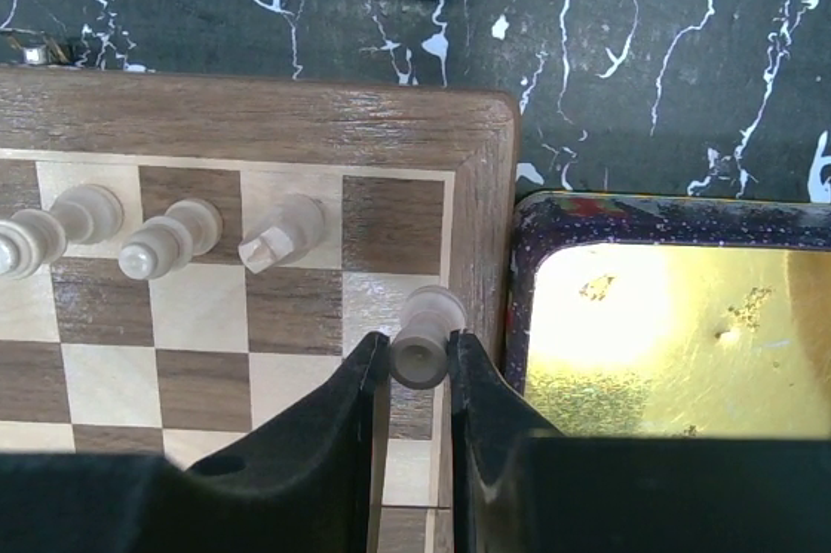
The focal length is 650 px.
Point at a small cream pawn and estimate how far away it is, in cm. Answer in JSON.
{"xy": [177, 234], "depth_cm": 17.2}
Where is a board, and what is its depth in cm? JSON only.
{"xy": [73, 359], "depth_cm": 21.0}
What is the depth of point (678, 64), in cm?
20.9
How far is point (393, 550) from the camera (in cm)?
23.5
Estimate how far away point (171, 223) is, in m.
0.172
